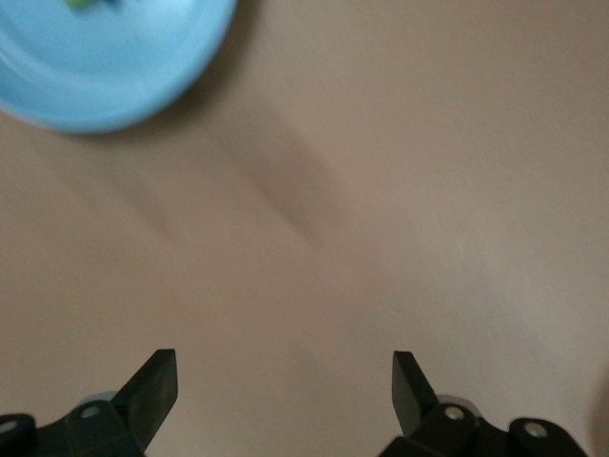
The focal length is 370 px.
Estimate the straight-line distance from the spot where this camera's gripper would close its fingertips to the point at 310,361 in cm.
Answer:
11.0

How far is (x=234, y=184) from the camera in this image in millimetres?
237

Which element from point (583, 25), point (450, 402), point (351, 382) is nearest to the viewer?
point (450, 402)

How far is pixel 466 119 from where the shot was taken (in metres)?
0.220

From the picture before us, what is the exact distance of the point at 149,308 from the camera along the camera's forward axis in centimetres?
26.4

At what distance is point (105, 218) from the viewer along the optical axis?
0.248m

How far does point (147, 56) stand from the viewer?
21.2 centimetres

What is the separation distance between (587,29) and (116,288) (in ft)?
1.096

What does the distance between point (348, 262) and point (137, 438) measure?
0.161m

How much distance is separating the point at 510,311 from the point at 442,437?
0.189m

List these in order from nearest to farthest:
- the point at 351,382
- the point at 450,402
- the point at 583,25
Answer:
the point at 450,402 → the point at 583,25 → the point at 351,382

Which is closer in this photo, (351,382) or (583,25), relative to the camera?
(583,25)

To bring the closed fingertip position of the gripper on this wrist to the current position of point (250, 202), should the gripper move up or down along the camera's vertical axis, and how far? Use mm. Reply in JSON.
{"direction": "up", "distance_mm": 82}

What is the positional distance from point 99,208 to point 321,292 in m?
0.160

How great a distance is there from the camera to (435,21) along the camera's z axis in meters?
0.208

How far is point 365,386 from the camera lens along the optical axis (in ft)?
0.891

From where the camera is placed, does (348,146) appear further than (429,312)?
No

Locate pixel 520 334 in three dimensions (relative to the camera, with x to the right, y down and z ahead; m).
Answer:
(0.149, 0.071, 0.255)

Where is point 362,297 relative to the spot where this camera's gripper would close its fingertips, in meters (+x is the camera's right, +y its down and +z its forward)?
(0.048, -0.018, 0.089)

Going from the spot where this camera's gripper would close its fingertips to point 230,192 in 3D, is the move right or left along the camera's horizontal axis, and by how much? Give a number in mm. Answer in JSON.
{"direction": "left", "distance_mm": 39}

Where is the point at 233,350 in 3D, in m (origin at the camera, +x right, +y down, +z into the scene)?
(-0.054, 0.086, 0.269)

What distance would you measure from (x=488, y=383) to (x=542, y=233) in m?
0.115

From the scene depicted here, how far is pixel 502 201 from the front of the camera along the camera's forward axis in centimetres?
23.2

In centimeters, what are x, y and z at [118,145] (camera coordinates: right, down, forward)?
(-12.1, -5.6, 23.4)

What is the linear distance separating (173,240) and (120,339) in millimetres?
91

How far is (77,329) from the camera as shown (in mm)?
271
